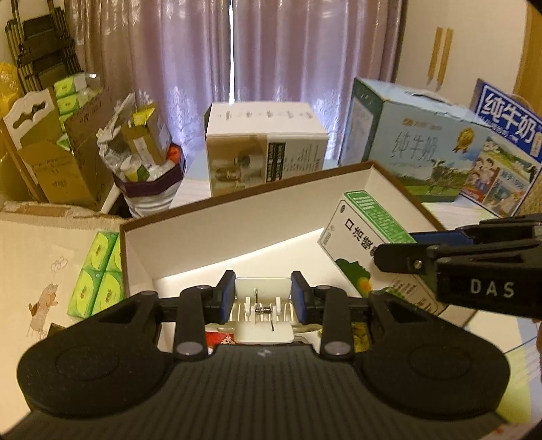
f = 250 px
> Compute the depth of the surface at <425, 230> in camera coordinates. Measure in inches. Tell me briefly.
The surface at <425, 230> is at a depth of 10.9 in.
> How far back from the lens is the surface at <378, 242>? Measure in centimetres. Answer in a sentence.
The camera sees the surface at <378, 242> at a depth of 16.1 cm.
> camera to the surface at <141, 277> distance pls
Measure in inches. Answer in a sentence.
From the lens, the surface at <141, 277> is about 10.3 in away.
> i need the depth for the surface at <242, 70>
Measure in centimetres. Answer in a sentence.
The distance between the lens and the surface at <242, 70> is 114.1 cm.
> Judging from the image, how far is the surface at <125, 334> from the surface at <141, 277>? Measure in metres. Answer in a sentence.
A straight line from the surface at <125, 334> to the surface at <141, 277> would be 0.229 m long.
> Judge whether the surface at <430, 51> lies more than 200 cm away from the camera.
no
